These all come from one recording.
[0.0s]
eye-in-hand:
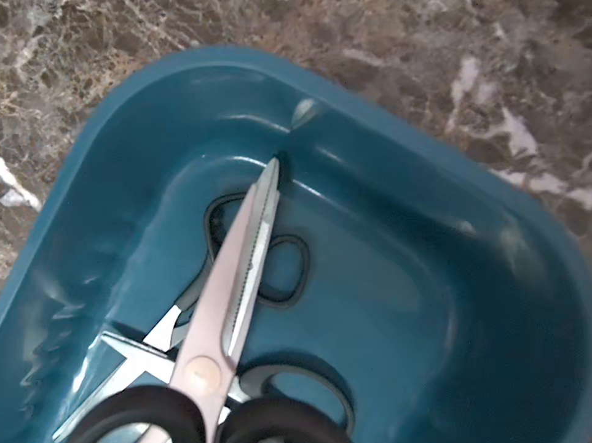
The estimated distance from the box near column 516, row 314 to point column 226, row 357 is 3.9 in.
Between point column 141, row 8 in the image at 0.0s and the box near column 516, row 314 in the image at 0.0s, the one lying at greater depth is point column 141, row 8 in the image at 0.0s.
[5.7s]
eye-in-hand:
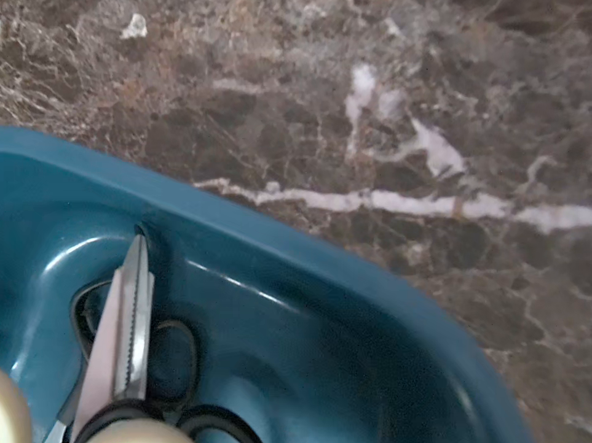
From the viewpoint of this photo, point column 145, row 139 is 5.9 in away.
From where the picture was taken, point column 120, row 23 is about 6.0 in away.
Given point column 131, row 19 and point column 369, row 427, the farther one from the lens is point column 131, row 19.
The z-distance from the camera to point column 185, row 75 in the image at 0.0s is 4.9 in.
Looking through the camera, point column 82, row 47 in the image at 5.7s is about 6.0 in away.
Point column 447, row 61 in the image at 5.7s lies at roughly 5.8 in from the camera.
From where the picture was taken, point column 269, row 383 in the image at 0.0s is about 7.0 in away.
